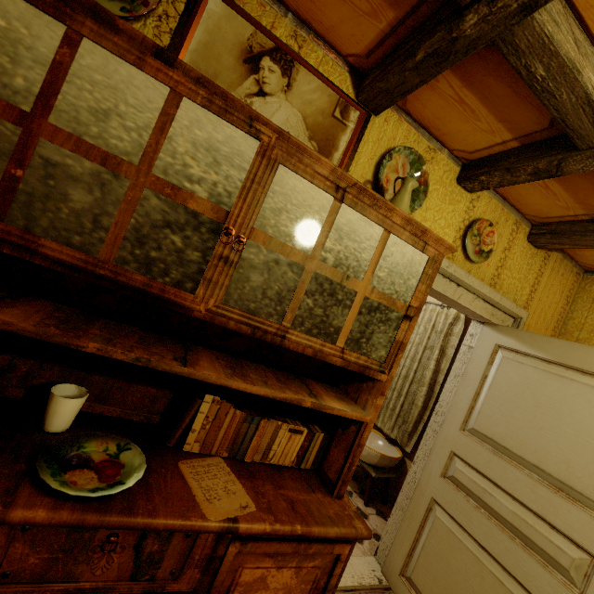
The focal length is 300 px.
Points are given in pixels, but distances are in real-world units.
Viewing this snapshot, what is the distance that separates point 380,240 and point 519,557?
6.40 ft

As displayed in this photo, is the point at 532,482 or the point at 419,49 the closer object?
the point at 419,49

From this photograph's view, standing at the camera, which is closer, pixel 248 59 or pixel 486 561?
pixel 248 59

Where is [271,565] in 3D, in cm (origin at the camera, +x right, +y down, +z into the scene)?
(-9, 98, 108)

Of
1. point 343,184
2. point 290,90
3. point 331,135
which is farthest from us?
point 331,135

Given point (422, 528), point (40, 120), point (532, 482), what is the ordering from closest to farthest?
1. point (40, 120)
2. point (532, 482)
3. point (422, 528)

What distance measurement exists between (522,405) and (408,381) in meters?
1.75

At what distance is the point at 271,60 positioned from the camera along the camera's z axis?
1372mm

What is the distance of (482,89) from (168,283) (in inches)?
63.1

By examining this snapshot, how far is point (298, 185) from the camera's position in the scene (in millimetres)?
1050

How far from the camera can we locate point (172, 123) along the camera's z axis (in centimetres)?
84

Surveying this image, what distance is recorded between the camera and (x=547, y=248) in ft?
7.35

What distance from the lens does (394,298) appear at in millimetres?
1287

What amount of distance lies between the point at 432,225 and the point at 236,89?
1.35 meters

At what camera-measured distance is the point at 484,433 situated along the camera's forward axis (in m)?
2.02

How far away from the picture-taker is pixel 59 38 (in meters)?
0.74

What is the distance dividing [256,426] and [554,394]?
1.78 metres

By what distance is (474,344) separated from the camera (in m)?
2.34

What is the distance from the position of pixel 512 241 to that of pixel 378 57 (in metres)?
1.61

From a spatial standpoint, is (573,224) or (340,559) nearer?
(340,559)

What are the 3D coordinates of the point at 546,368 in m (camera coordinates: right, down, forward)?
(1.57, 0.45, 1.87)

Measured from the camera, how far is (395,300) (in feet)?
4.22

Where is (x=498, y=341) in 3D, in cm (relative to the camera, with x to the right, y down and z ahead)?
(147, 32, 216)
